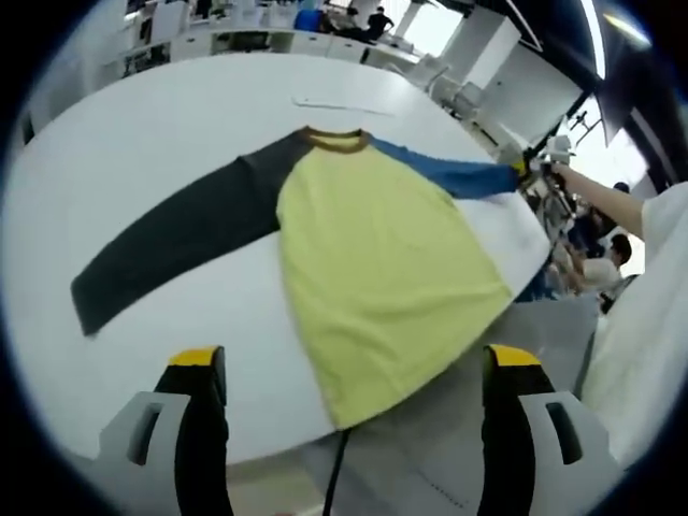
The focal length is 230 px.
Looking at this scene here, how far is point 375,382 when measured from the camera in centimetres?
21.0

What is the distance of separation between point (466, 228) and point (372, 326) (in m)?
0.28

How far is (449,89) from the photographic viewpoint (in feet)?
8.58

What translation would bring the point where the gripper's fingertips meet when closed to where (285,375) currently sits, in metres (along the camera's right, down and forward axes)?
(-0.062, 0.066, 0.064)

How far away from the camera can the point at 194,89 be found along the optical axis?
0.37m

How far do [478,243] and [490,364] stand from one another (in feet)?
1.20

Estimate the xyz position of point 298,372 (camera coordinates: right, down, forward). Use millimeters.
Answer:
(-53, 115, 194)

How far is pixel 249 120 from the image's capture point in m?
0.36

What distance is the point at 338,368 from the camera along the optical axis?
20.6cm

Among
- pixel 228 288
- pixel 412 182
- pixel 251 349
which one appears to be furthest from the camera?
pixel 412 182

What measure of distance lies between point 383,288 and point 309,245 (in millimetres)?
102

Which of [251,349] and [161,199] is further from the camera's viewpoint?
[161,199]

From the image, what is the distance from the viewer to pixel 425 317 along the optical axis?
0.27m

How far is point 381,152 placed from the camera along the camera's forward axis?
425mm

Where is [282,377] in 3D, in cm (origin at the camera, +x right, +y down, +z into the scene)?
(-6.8, 11.8, 18.6)

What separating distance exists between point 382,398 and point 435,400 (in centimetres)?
8.3

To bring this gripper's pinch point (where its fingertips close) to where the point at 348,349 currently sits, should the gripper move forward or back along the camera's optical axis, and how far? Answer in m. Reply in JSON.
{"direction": "forward", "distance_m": 0.095}

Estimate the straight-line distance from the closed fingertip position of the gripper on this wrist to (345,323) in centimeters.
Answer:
10.9

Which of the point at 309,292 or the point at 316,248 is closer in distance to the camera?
the point at 309,292

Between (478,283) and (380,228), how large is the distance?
0.19 meters

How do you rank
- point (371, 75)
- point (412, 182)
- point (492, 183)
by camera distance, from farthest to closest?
point (371, 75)
point (492, 183)
point (412, 182)

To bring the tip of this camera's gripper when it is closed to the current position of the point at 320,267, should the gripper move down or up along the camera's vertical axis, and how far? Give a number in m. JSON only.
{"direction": "up", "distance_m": 0.035}

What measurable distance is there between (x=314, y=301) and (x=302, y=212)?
0.383 ft

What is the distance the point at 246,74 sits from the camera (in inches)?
18.80

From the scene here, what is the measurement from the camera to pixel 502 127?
1699mm

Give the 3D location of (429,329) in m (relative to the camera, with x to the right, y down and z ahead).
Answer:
(0.095, 0.096, 0.264)

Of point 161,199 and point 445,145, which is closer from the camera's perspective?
point 161,199
